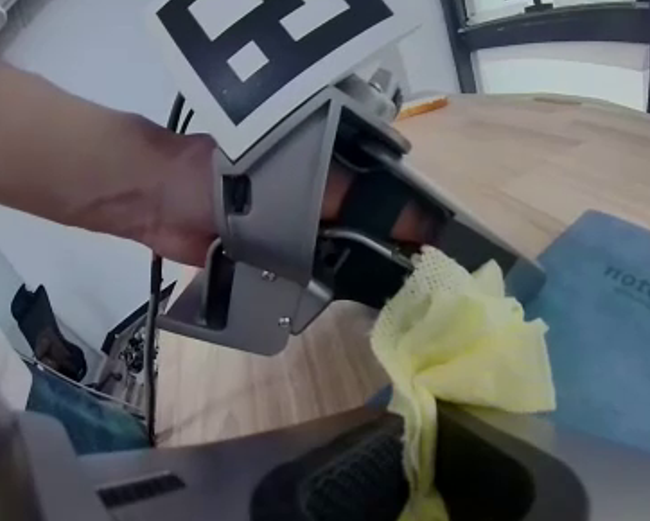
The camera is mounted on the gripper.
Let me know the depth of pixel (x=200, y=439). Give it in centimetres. 18.1
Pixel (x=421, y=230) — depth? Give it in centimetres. 10.7
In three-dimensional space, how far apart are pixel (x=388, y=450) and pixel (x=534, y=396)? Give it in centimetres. 5.3
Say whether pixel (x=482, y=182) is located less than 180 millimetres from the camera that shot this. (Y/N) N
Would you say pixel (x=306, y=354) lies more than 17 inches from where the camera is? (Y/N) N
